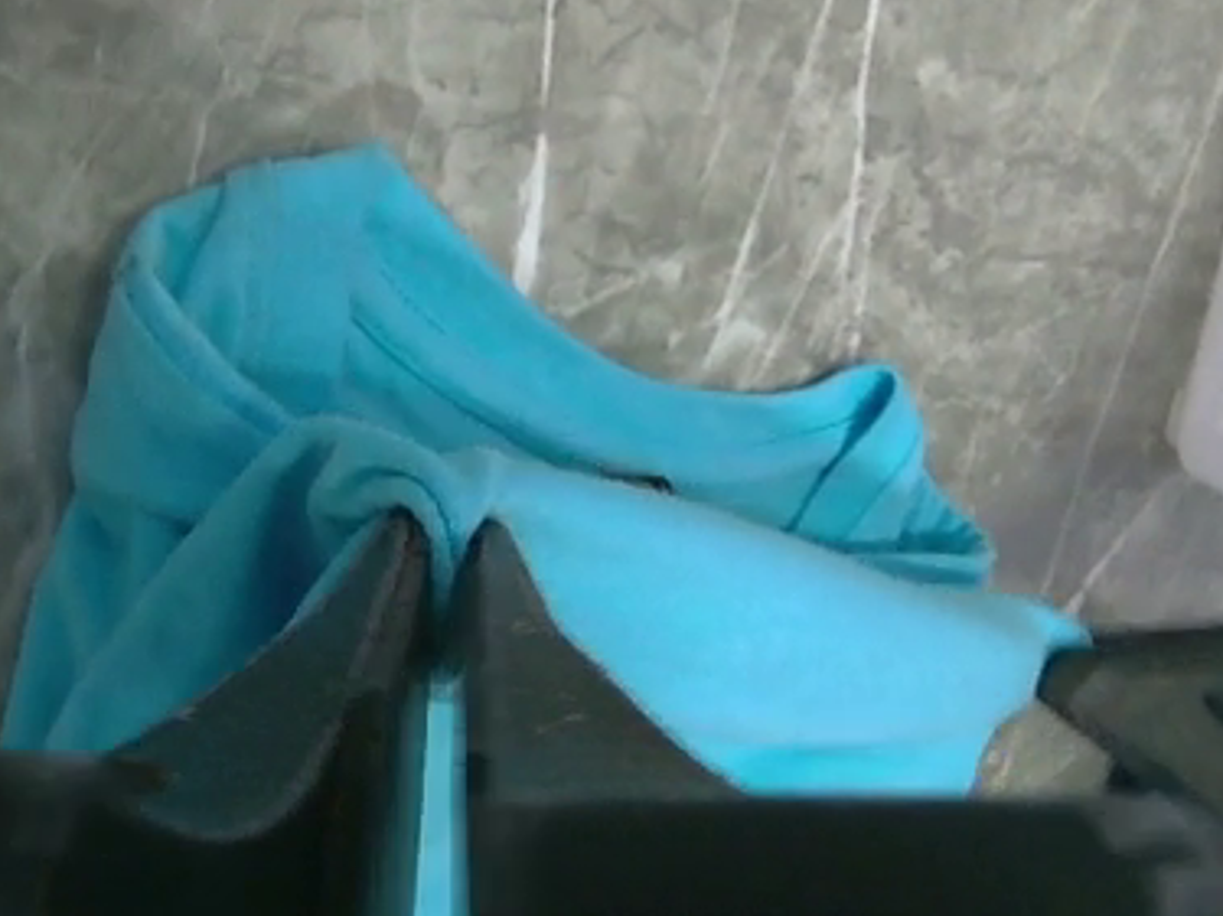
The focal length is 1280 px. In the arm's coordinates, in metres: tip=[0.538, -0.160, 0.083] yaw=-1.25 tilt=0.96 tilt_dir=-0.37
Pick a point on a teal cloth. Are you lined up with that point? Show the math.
Teal cloth: at (321, 366)
Going straight down, the gripper lands at: (322, 497)
Gap right in the picture ≈ 0.017 m
Gap up in the picture ≈ 0.012 m
Picture right, in the arm's axes = (cos(yaw), sin(yaw)) = (cos(-1.25), sin(-1.25)) = (0.315, -0.949)
Picture up, in the arm's axes = (-sin(yaw), cos(yaw)) = (0.949, 0.315)
Move = gap right × picture right + gap up × picture up = 0.017 × (0.315, -0.949) + 0.012 × (0.949, 0.315) = (0.017, -0.012) m
New position = tip + move = (0.538, -0.160) + (0.017, -0.012) = (0.555, -0.172) m
Distance to move = √(0.017² + (-0.012)²) = 0.021 m
Lined up (within 0.02 m)? 0.021 ≥ 0.02, so no
